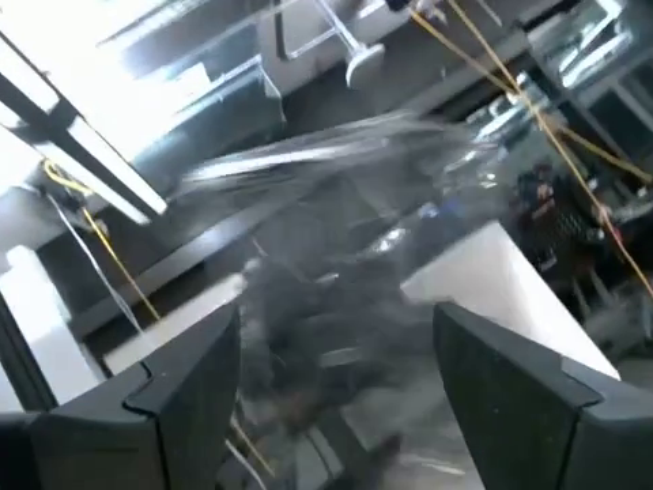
- camera range to the point at [474, 343] (m): 0.09
- the point at [155, 312] z-depth (m): 3.85
- lens-to-point at [350, 108] distance (m): 4.01
- depth reading for the point at [404, 67] (m): 4.08
- the point at [155, 312] to the point at [177, 116] straight line (m): 1.76
- d(the point at [474, 343], the point at [176, 409]) (m): 0.06
- the point at [177, 116] camera depth (m): 3.19
- the point at [176, 409] vs the point at [150, 291] nearer camera: point at [176, 409]
